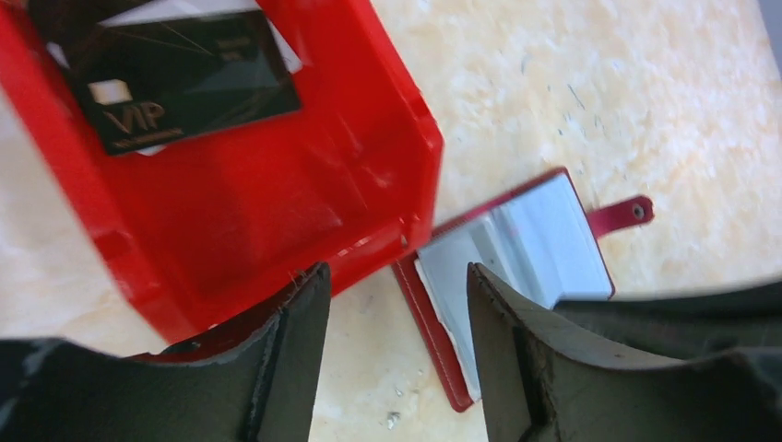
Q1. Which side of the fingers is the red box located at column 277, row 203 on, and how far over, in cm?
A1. left 6.2 centimetres

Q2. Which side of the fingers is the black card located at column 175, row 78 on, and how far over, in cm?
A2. left 9.6 centimetres

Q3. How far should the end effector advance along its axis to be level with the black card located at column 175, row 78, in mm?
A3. 76 millimetres

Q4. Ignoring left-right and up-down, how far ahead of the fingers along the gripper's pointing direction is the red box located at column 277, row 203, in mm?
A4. 57 millimetres

